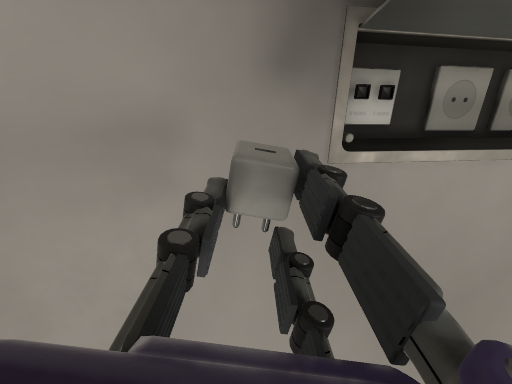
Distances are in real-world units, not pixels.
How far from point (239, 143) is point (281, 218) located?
5.0 centimetres

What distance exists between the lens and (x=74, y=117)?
0.722ft

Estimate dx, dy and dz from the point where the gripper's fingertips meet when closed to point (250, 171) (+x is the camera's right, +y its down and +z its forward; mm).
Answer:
(-2, -23, -17)

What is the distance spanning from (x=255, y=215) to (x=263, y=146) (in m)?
0.043

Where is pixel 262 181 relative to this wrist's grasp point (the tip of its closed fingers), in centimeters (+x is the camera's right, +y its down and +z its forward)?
(0.4, -1.8, -1.5)

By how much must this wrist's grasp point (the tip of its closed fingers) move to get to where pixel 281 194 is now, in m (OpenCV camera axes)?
(0.014, -0.011, -0.012)

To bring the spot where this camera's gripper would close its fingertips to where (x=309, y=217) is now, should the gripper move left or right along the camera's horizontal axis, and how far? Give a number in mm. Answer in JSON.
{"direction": "right", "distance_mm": 23}

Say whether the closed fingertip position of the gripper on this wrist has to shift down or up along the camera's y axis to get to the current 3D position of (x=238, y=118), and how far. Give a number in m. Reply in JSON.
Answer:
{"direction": "up", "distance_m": 0.082}

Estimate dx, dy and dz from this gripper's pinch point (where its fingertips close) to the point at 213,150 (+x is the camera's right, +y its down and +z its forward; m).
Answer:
(-0.041, -0.053, 0.103)

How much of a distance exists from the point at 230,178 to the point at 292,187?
3.3 cm

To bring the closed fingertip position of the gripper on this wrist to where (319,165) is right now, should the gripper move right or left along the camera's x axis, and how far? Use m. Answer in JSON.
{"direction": "right", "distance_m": 0.032}

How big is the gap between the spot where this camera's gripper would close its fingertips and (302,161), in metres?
0.040

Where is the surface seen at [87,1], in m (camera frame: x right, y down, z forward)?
(-0.127, -0.144, 0.194)

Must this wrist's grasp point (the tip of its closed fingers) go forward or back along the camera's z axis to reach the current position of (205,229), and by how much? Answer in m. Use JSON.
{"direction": "back", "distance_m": 0.042}

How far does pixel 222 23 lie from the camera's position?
0.698 feet

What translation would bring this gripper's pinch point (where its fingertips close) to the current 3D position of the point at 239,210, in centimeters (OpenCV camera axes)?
(-0.8, -0.3, -0.9)

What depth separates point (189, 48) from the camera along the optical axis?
21.5cm

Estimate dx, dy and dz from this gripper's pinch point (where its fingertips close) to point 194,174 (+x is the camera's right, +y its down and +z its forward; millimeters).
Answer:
(-60, -30, 108)

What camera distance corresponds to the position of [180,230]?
99mm

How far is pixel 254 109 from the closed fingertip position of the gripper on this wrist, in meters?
0.131
